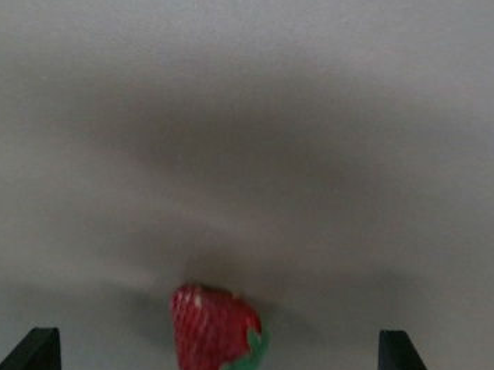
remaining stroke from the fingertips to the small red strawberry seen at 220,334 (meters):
0.014
